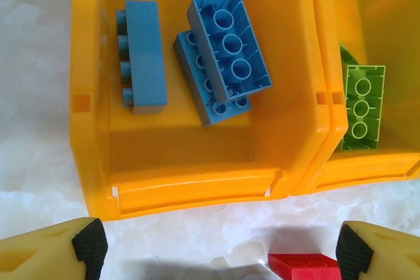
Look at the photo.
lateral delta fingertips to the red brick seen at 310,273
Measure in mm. right 58
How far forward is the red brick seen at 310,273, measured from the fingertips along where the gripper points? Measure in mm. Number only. 60
